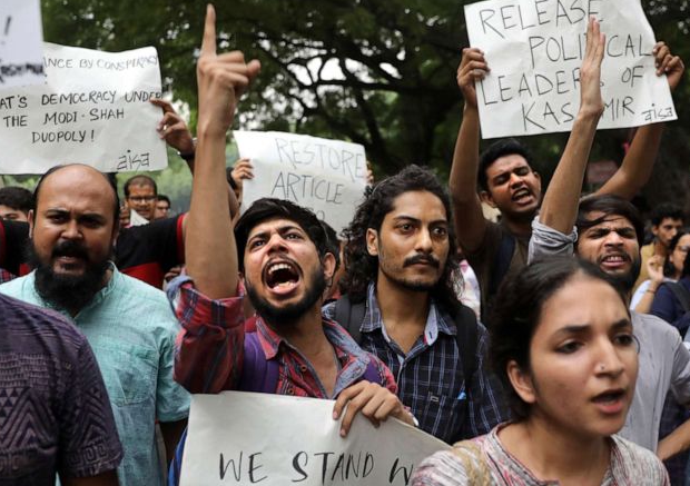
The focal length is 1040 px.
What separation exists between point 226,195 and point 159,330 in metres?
0.88

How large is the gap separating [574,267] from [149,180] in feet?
22.1

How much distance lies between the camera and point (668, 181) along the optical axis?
1680cm

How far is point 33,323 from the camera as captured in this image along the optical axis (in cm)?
215

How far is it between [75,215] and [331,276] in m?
0.84

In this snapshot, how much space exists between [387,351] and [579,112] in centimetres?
106

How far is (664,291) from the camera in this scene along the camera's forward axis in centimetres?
608

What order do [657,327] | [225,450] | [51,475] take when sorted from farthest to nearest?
[657,327] > [225,450] > [51,475]

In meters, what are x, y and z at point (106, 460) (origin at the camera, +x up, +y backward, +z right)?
(-0.46, -2.18, -0.50)

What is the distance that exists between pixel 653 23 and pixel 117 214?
14320mm

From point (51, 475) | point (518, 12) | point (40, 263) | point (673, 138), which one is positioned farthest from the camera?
point (673, 138)

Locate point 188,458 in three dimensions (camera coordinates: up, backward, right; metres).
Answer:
(-0.55, -2.63, -0.40)

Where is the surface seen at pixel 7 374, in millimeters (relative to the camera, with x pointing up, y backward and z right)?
(-261, -2050, -672)

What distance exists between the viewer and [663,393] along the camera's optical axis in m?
3.73

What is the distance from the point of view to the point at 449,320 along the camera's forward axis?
3386mm

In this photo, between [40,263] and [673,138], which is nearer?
[40,263]

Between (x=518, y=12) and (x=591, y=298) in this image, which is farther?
(x=518, y=12)

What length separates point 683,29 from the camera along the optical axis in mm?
17245

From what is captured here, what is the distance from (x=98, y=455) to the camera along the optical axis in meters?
2.17

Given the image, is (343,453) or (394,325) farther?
(394,325)

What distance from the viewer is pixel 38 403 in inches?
81.3

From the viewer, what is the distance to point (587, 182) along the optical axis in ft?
56.3

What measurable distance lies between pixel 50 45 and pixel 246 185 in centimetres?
115
